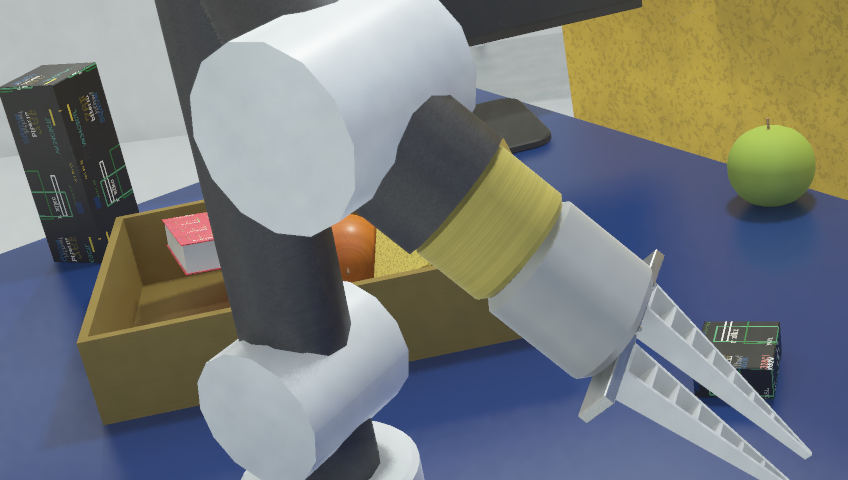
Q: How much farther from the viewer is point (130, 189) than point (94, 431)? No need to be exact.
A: Point (130, 189) sits deeper in the scene than point (94, 431), by 34 cm.
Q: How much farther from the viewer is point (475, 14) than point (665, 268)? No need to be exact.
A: Point (475, 14) sits deeper in the scene than point (665, 268), by 33 cm.
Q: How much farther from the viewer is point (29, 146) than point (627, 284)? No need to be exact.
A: Point (29, 146) sits deeper in the scene than point (627, 284), by 69 cm.
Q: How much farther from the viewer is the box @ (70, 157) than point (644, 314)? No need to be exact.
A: The box @ (70, 157) sits deeper in the scene than point (644, 314), by 65 cm.
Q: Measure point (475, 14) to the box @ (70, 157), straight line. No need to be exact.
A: The distance separating point (475, 14) and the box @ (70, 157) is roughly 47 cm.
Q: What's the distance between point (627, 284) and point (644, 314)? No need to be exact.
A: The distance of point (627, 284) from point (644, 314) is about 3 cm.
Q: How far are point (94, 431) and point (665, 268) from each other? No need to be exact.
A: The segment joining point (94, 431) and point (665, 268) has a length of 49 cm.
